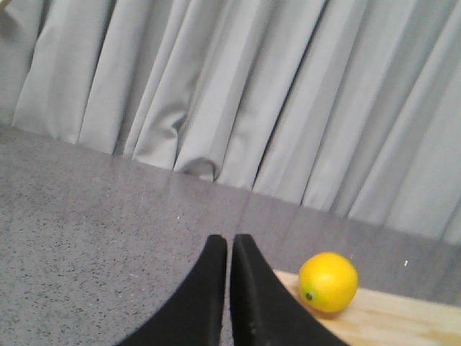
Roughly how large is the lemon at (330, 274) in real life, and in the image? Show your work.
Real size ≈ 7.3 cm
Edge pixels: (314, 308), (341, 255)
Apparent size = √((341 − 314)² + (308 − 255)²) = 59 px
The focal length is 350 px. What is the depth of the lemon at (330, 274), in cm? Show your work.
Distance from the camera = focal length × real size ÷ apparent size = 350 × 7.3 ÷ 59 = 43.3 cm
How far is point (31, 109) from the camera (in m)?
0.70
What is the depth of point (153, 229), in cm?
53.1
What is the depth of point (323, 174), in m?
0.81
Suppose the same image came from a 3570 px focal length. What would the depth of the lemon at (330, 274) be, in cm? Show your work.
Distance from the camera = focal length × real size ÷ apparent size = 3570 × 7.3 ÷ 59 = 441.7 cm
